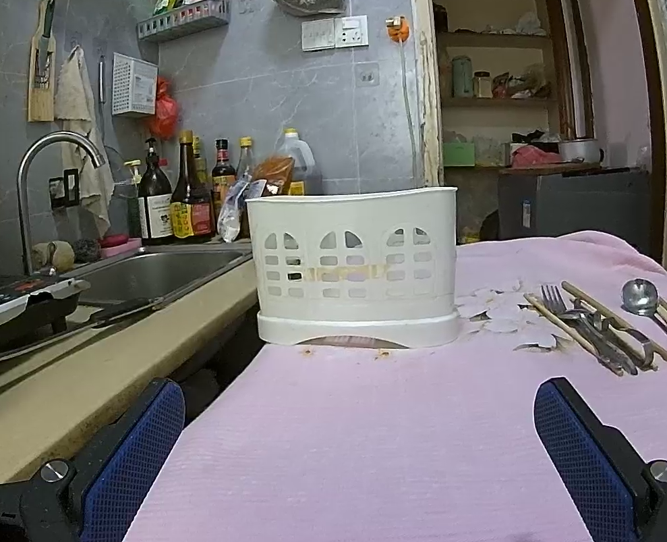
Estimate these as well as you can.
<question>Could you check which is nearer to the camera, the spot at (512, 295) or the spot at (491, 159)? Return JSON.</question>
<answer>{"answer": "spot at (512, 295)"}</answer>
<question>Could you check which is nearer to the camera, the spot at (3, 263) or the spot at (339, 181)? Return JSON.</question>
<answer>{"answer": "spot at (3, 263)"}</answer>
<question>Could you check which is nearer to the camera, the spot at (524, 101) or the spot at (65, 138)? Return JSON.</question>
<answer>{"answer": "spot at (65, 138)"}</answer>
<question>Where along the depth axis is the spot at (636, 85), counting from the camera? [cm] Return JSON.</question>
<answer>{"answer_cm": 118.8}</answer>
